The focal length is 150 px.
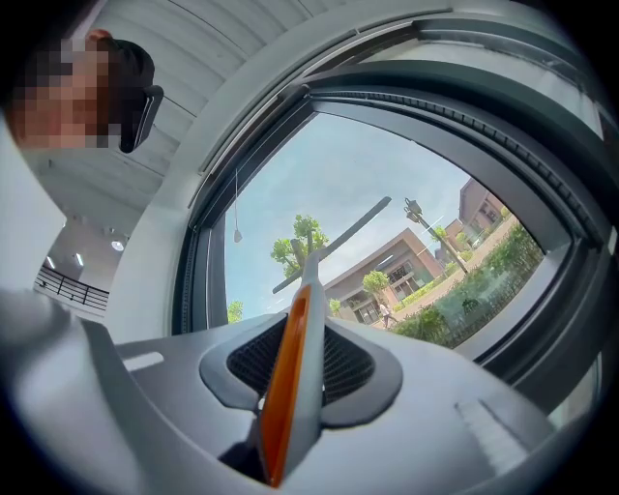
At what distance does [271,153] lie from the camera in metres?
0.51

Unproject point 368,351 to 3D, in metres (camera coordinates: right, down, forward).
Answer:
(0.027, 0.047, 0.052)

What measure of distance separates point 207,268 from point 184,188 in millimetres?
675

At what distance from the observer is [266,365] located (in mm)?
74

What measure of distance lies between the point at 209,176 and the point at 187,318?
673 millimetres

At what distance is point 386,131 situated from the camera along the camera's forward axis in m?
0.24

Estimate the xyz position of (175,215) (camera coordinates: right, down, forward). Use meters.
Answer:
(-0.719, -0.157, 0.640)

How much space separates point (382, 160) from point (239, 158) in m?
0.52

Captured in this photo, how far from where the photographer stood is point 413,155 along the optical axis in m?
0.20

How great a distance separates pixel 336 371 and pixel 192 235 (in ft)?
2.62

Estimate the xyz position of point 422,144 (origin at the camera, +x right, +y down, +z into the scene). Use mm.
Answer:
(201, -172, 184)

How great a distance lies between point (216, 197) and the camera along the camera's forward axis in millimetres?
561

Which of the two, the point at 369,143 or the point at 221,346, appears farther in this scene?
the point at 369,143

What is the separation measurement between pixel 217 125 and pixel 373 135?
1.25 meters

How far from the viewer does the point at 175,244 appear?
0.56 m

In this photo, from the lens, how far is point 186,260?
53.9 centimetres

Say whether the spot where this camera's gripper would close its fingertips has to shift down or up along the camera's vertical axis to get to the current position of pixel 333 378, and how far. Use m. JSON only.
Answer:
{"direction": "down", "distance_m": 0.022}

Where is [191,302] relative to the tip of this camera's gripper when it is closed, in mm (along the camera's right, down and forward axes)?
(-410, 160, 322)

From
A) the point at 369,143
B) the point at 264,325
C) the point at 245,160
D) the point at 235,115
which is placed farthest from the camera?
the point at 235,115

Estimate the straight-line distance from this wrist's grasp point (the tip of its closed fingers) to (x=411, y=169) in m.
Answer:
0.27

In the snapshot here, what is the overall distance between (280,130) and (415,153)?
45.5cm

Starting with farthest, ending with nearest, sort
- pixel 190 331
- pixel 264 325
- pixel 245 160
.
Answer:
pixel 245 160 → pixel 190 331 → pixel 264 325

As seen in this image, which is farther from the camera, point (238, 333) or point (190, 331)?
point (190, 331)

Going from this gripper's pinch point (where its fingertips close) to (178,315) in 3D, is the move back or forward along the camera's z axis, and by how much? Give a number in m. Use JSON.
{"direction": "forward", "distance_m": 0.283}

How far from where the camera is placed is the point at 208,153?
0.96 meters

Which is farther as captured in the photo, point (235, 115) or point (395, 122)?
point (235, 115)

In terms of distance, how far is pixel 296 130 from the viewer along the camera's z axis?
46.5 centimetres
